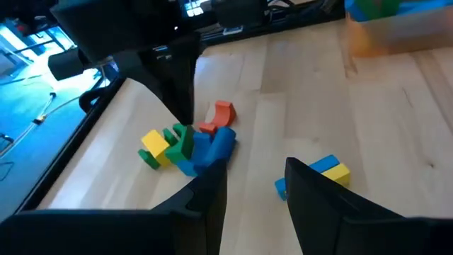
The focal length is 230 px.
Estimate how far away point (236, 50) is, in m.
0.529
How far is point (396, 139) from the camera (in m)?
0.274
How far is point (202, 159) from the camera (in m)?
0.329
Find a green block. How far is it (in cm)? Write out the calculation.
Position in the image: (146, 156)
Endpoints: (139, 149), (158, 168)
Span in the image = √((158 − 139)² + (168 − 149)²) = 27 px
True span ≈ 4.1 cm
Distance = focal length × true span ÷ span in the image = 230 × 4.1 ÷ 27 = 34.9 cm
